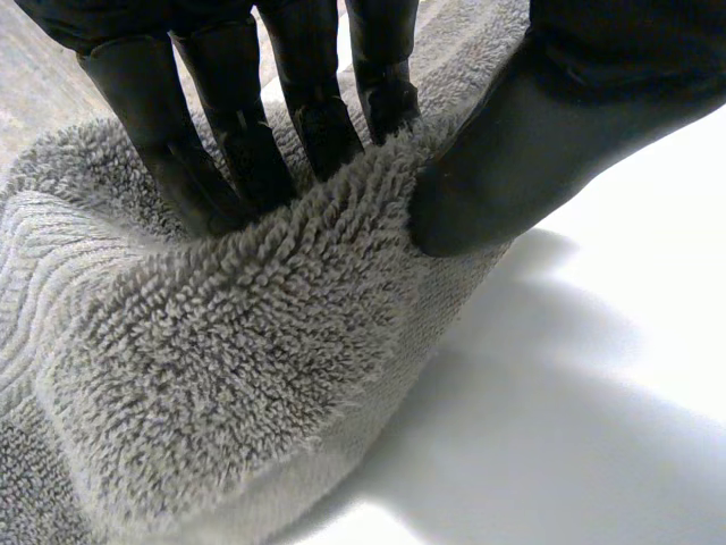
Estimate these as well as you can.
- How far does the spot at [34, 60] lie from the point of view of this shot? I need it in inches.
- Roughly 22.5 inches from the viewpoint.
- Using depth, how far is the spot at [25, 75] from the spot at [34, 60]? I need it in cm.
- About 2.3 centimetres apart.
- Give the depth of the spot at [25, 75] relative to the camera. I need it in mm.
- 568 millimetres or so.
